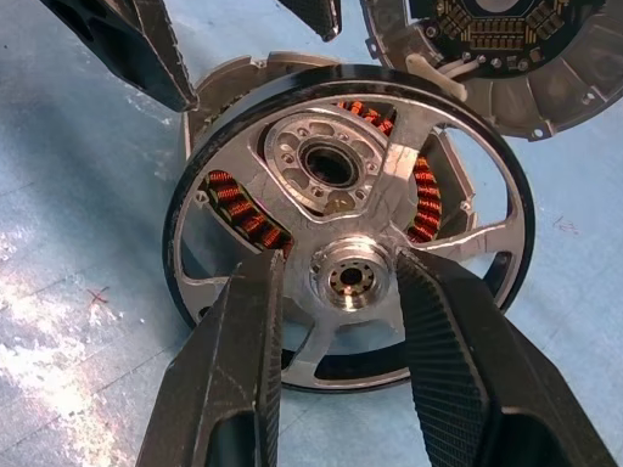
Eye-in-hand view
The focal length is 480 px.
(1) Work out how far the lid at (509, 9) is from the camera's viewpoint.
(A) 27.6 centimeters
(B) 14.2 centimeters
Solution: B
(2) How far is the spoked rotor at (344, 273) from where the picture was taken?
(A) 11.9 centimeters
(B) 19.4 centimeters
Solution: A
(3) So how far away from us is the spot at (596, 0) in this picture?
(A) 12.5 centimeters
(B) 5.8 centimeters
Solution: A
